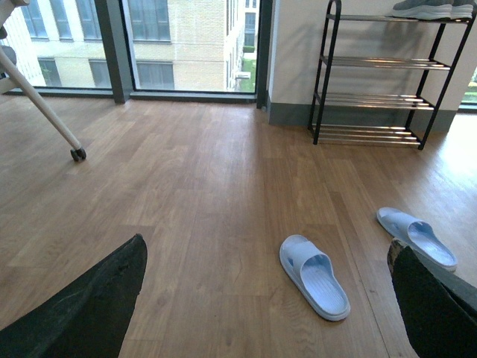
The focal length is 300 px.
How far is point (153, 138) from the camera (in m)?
1.377
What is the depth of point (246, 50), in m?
1.770
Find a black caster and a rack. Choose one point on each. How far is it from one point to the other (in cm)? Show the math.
Black caster: pixel (78, 154), depth: about 117.3 cm
Rack: pixel (348, 134), depth: about 139.4 cm
Difference in the image plane: about 115.8 cm
Depth difference = 139.4 - 117.3 = 22.1 cm
Distance = sqrt(difference in the image plane^2 + depth difference^2) = sqrt(115.8^2 + 22.1^2) = 117.9 cm
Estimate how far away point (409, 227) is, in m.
0.799
